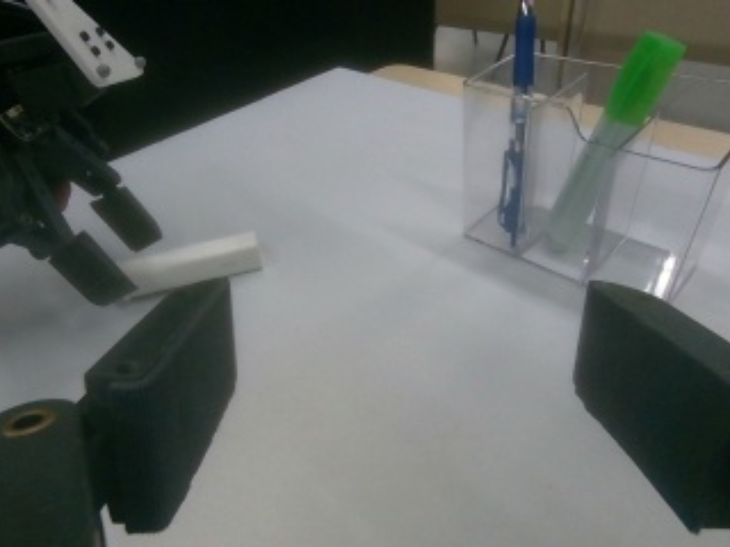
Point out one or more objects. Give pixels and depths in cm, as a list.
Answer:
- marker [201, 260]: 31.0 cm

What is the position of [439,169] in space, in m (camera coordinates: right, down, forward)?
(0.060, -0.084, 0.401)

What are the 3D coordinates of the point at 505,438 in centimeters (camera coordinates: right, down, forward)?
(6.1, 7.2, 21.6)

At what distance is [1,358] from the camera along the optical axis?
0.284 m

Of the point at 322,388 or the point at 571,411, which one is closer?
the point at 571,411

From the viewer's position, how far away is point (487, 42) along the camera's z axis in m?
2.723

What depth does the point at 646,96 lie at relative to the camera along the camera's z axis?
0.794 feet

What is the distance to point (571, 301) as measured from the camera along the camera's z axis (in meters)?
0.275

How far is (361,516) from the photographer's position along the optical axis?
0.643ft

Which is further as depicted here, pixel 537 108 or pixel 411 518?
pixel 537 108

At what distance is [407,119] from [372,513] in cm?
37.8

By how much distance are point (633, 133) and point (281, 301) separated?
0.688 feet

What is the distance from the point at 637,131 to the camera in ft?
0.818

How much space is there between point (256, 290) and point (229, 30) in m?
0.892

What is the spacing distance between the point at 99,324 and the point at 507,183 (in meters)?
0.256

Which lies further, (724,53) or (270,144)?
(724,53)

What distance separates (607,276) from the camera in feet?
0.879

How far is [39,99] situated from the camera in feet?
0.756
